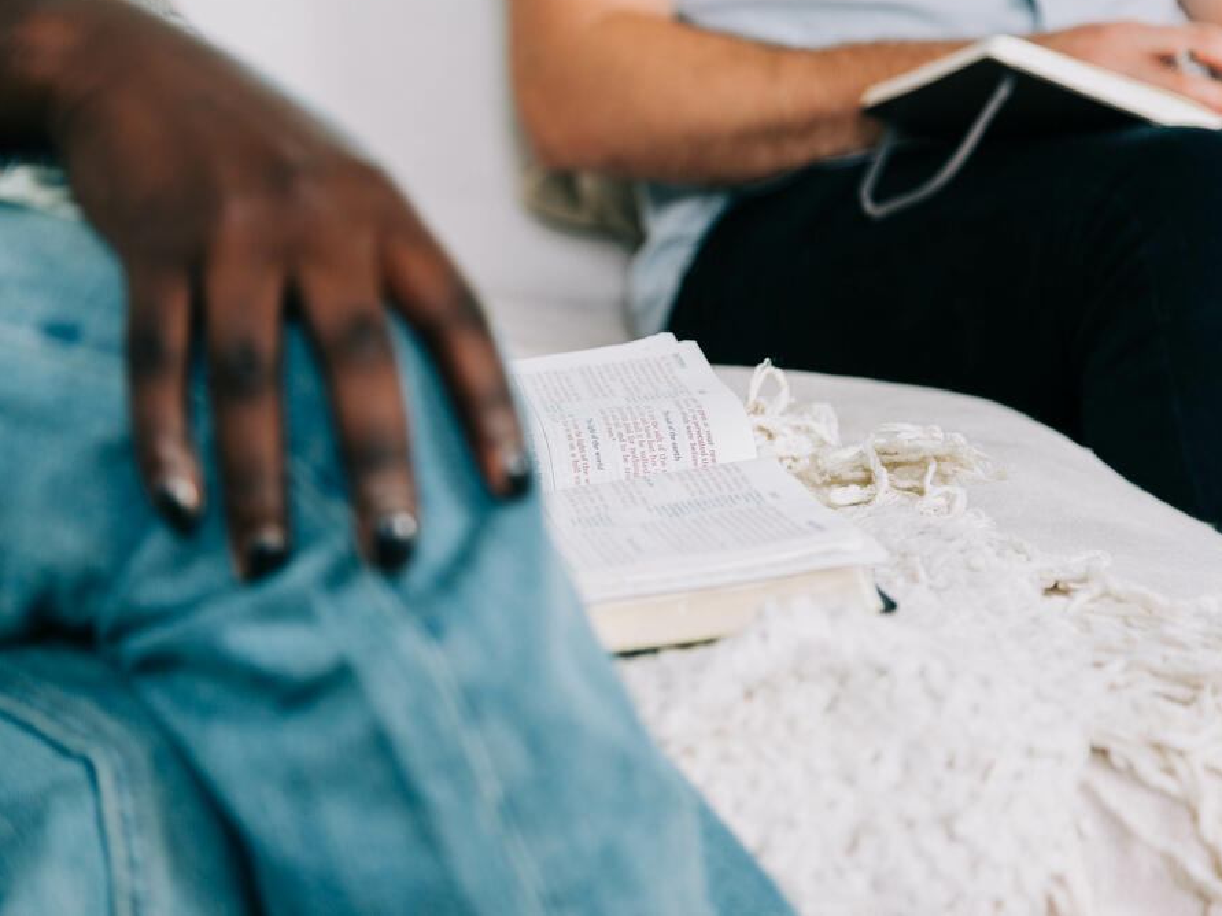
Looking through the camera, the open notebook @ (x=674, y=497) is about 80.6 centimetres away.
